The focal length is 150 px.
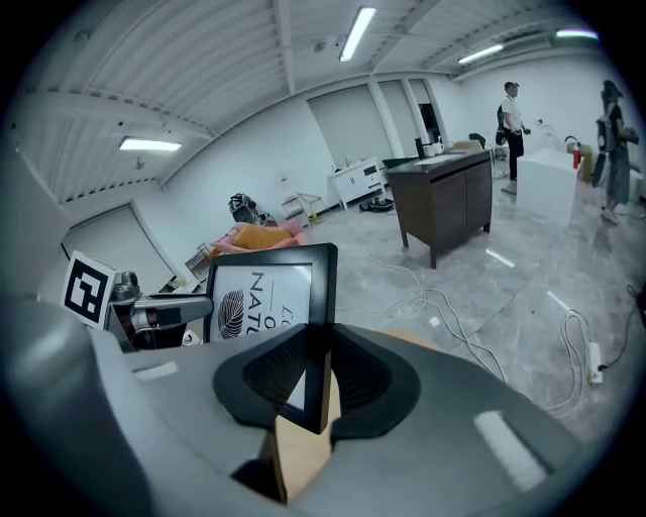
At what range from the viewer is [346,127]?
285.3 centimetres

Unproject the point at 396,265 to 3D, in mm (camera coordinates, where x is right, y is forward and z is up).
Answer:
(654, 1292, -103)

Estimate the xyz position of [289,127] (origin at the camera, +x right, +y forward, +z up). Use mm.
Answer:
(-720, 2648, 2660)

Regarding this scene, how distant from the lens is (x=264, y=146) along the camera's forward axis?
2.76 m

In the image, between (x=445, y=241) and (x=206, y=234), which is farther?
(x=206, y=234)

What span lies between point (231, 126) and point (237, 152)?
58.6 centimetres

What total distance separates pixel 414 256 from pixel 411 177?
719 millimetres

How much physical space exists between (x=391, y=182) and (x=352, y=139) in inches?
109.52

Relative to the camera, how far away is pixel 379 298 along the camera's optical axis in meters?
1.09

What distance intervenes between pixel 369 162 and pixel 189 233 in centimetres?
474.3

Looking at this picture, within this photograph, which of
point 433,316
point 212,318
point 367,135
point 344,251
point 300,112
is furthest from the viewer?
point 367,135

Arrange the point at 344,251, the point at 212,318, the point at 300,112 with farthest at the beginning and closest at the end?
1. the point at 300,112
2. the point at 344,251
3. the point at 212,318

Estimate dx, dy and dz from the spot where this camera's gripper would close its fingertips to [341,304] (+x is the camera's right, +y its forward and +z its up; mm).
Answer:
(156, 1096, -361)

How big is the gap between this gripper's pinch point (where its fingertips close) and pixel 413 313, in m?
1.02

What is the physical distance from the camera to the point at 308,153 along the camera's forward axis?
295.8cm

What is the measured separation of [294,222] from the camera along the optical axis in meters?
1.61

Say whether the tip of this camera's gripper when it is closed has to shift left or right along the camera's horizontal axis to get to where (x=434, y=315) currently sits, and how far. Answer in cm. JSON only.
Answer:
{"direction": "right", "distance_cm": 69.7}

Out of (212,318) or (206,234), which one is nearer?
(212,318)

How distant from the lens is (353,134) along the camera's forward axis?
2944mm

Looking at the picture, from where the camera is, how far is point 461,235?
3.132 ft

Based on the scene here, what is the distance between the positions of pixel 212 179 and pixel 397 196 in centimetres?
380.7

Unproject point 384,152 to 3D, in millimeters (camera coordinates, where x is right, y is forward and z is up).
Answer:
(1493, 3212, 2474)

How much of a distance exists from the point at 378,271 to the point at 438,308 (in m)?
0.61

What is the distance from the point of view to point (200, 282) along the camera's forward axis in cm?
264.5

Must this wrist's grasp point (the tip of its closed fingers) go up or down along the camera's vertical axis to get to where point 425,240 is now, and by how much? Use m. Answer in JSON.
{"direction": "up", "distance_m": 0.151}

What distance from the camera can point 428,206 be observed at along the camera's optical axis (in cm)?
83.5

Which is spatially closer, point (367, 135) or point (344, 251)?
point (344, 251)
